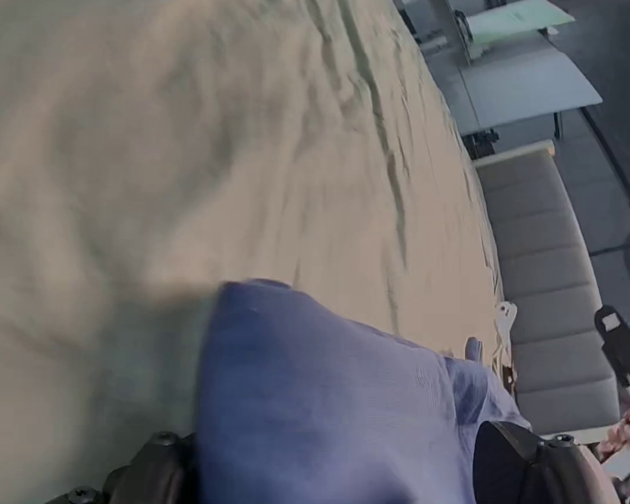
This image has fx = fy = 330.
1. Report the depth value at the surface at column 518, row 372.
0.879 meters
2. Report the depth value at the surface at column 626, row 279.
3.838 meters
3. Report the depth value at the surface at column 522, row 15.
2.857 meters
